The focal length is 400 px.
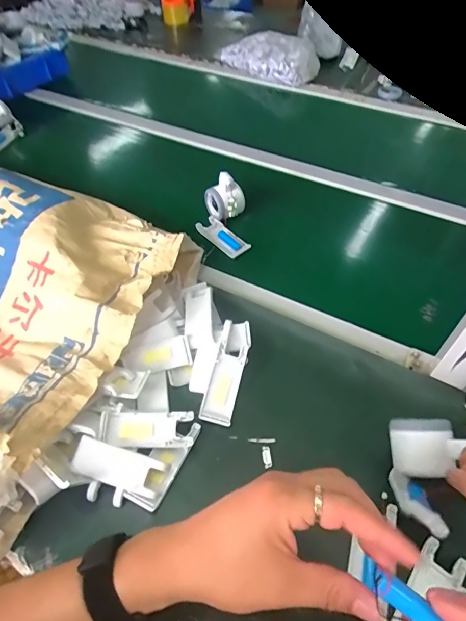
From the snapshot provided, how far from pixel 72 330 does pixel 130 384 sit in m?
0.11

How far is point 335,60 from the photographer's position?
1.20 metres

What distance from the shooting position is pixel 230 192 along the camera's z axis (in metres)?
0.69

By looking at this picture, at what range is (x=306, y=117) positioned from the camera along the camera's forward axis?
1.19 m

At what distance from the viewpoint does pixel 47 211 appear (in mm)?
591

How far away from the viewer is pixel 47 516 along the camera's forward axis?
435 mm

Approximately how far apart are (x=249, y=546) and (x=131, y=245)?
0.45 metres

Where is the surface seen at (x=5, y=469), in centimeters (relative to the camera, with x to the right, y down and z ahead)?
(-22.6, 15.8, 39.9)

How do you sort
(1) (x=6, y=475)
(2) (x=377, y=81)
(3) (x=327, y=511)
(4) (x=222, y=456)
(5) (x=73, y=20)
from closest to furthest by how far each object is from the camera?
(3) (x=327, y=511) < (1) (x=6, y=475) < (4) (x=222, y=456) < (2) (x=377, y=81) < (5) (x=73, y=20)

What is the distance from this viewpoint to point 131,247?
1.910 feet

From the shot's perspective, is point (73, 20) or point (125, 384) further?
point (73, 20)

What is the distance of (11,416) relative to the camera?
0.45 m

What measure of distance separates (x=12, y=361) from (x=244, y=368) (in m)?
0.30

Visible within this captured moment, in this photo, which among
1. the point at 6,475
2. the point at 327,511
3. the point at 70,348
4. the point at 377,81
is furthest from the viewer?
the point at 377,81

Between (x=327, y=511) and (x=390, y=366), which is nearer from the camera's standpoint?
(x=327, y=511)

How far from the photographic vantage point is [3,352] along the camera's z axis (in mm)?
528

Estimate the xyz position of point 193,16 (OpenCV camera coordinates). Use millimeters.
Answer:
(-140, -1046, 1426)

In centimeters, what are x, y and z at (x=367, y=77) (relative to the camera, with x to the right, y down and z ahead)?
(38.0, -65.5, 113.0)

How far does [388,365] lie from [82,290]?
41.3 cm

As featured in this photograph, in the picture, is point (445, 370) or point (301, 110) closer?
point (445, 370)

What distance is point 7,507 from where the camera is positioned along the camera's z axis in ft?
1.38

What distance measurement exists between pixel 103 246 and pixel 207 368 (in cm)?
24.3

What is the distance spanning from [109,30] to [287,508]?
172.6 cm
